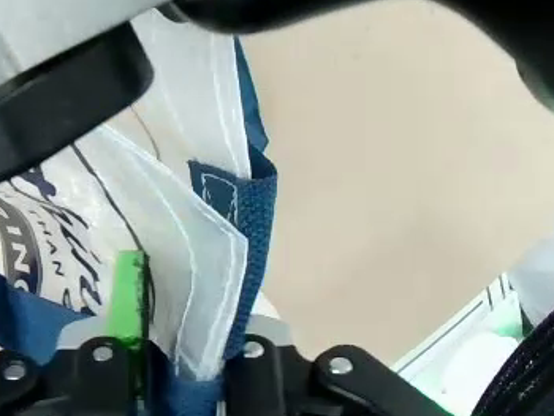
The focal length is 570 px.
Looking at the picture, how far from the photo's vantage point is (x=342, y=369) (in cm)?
11.4

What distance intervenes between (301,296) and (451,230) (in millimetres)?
192

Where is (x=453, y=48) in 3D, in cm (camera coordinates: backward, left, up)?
(-55.5, -18.4, 15.8)

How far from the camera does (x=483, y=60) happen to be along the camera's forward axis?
0.584 m

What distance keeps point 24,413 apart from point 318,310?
1.328 feet

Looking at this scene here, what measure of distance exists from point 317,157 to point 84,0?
1.415ft

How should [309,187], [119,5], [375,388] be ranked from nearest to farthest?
1. [119,5]
2. [375,388]
3. [309,187]

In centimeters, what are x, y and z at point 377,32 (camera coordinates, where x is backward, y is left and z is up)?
(-49.7, -9.4, 15.5)

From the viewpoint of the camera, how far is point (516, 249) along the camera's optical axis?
2.111 ft

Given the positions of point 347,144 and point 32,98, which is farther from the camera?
point 347,144

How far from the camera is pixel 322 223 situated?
0.479m

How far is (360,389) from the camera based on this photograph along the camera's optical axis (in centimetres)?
10.7

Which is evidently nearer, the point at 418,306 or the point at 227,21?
the point at 227,21

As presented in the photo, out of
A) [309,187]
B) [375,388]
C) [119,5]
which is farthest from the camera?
[309,187]

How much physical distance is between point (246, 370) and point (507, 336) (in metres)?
0.828

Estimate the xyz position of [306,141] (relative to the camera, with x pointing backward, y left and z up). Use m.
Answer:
(-0.463, -0.024, 0.053)

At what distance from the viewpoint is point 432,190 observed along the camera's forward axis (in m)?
0.551

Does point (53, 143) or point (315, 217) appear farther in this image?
point (315, 217)

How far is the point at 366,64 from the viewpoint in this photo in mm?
492

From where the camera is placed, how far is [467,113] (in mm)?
574

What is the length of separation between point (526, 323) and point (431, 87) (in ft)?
1.802

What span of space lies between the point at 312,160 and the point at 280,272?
9.4 cm

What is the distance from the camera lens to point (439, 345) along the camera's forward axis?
2.473 ft
